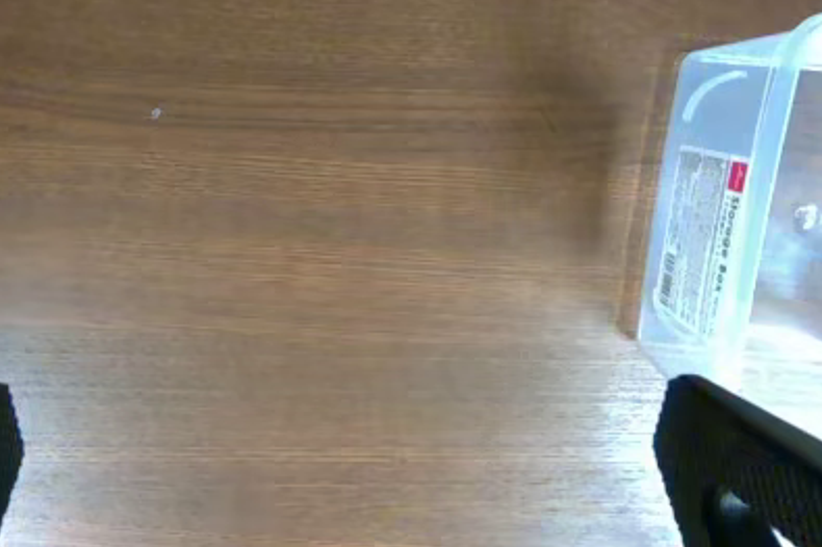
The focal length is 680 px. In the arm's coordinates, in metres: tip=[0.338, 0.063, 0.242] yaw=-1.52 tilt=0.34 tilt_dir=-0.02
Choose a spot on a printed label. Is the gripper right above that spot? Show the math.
Printed label: pixel (700, 254)
Spot straight below the gripper: (329, 182)
Offset right in the image ≈ 0.162 m
Offset up in the image ≈ -0.021 m
Image right, in the arm's axes = (cos(yaw), sin(yaw)) = (cos(-1.52), sin(-1.52)) = (0.051, -0.999)
Image up, in the arm's axes = (-sin(yaw), cos(yaw)) = (0.999, 0.051)
Move = offset right × image right + offset up × image up = 0.162 × (0.051, -0.999) + (-0.021) × (0.999, 0.051) = (-0.013, -0.163) m
Goal = tip + move = (0.338, 0.063) + (-0.013, -0.163) = (0.325, -0.100) m
Distance to move = √((-0.013)² + (-0.163)²) = 0.164 m
Lined up (within 0.02 m)? 0.164 ≥ 0.02, so no
